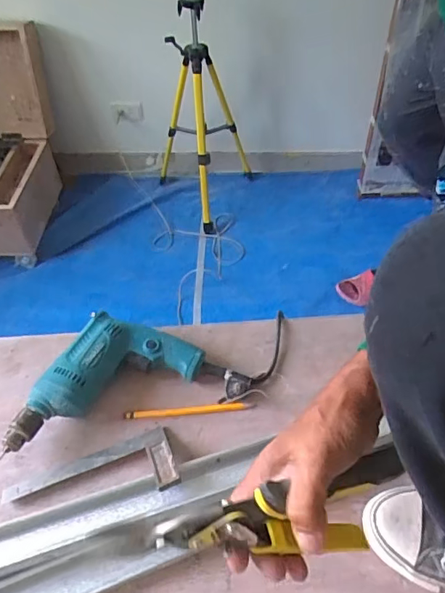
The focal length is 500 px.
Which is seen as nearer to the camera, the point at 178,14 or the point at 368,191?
the point at 178,14

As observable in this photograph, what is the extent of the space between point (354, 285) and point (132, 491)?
3.878ft

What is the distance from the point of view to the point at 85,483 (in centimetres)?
60.5

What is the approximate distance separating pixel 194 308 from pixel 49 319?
49.4 cm

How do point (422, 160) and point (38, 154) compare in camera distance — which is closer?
point (422, 160)

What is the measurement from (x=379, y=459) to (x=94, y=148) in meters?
1.84

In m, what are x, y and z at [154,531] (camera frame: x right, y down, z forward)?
(-0.051, 0.176, 0.385)

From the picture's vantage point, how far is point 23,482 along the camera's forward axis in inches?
24.17

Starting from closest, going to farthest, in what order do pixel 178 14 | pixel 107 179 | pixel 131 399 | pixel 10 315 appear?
pixel 131 399 < pixel 178 14 < pixel 10 315 < pixel 107 179

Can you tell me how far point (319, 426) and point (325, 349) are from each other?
1.048 feet

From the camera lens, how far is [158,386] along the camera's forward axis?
67.8cm

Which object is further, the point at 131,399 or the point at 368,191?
the point at 368,191

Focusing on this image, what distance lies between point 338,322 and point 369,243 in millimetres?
1045

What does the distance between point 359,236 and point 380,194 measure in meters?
0.21

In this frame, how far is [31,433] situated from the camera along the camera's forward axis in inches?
23.89

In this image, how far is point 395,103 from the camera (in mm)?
1260

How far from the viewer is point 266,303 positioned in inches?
63.43

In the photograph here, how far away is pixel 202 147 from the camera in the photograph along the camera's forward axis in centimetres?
186.7

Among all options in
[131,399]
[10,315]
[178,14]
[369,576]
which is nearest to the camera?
[369,576]

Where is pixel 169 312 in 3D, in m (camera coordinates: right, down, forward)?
(-0.177, 0.053, 1.661)

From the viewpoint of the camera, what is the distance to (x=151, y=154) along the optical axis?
2.02 metres

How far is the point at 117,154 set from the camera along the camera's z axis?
1.96 meters

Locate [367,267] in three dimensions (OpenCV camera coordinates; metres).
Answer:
(0.477, -0.098, 1.638)
